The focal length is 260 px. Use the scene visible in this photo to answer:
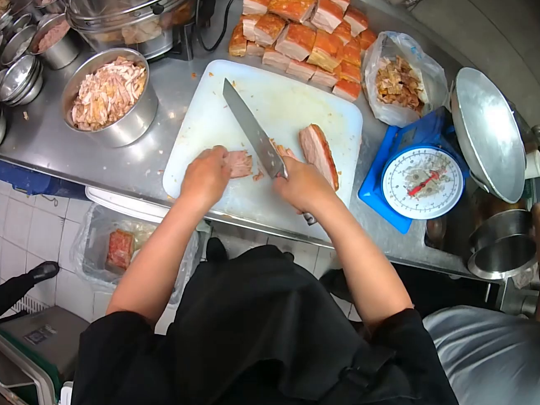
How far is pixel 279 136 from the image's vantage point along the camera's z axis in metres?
0.537

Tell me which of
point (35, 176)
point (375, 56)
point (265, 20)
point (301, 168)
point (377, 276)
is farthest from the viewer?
point (35, 176)

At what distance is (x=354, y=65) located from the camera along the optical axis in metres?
0.593

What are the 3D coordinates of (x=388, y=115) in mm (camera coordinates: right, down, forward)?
(309, -226, 583)

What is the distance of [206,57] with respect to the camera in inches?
22.15

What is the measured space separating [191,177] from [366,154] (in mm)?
442

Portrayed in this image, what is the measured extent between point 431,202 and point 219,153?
494mm

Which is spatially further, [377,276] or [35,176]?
[35,176]

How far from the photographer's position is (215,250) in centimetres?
138.9

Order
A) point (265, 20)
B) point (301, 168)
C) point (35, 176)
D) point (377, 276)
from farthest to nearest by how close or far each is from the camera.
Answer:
1. point (35, 176)
2. point (265, 20)
3. point (301, 168)
4. point (377, 276)

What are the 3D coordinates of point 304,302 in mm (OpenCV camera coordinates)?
(45, 125, 302)

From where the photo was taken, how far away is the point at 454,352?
1.347 feet

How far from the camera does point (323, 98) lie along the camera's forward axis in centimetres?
56.8

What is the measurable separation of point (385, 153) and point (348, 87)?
0.630 ft

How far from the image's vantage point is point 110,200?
907 mm

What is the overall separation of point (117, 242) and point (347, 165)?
1.241 metres

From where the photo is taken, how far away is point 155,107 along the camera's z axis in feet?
1.617

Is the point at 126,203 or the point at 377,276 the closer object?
the point at 377,276

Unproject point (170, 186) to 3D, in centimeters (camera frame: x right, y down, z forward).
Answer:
(-19.5, -3.2, 47.3)

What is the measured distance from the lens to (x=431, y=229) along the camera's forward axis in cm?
103.3

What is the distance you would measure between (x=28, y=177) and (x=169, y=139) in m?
0.747

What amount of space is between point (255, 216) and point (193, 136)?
20.7 cm

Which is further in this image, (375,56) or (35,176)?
(35,176)
